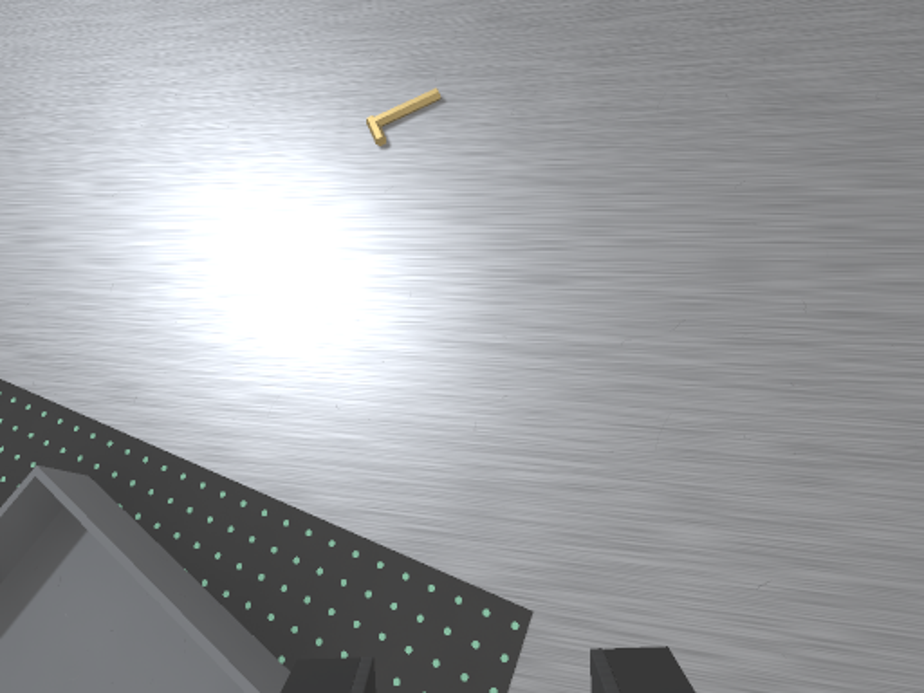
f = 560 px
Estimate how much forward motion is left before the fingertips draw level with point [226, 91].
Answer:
25.1 cm along the approach axis.
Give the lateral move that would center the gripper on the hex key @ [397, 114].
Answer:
Something like 3.9 cm left.
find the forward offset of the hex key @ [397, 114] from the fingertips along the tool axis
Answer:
About 21.1 cm along the axis.
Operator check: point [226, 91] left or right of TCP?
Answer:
Going by the photo, left.
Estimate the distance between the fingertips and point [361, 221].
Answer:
Around 22.6 cm, I'd say.
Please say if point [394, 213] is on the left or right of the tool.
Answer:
Left, I think.
